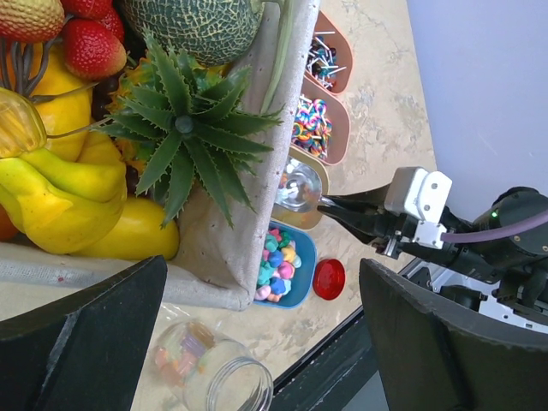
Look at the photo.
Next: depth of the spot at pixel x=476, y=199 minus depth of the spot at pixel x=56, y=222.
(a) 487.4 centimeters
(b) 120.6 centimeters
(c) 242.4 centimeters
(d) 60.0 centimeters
(d)
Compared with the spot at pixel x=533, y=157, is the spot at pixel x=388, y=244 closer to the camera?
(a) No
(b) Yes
(b)
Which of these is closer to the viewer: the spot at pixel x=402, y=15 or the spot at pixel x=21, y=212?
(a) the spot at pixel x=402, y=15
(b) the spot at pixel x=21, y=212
(b)
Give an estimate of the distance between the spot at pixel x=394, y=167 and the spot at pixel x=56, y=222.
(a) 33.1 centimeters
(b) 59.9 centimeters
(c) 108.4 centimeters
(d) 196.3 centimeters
(b)
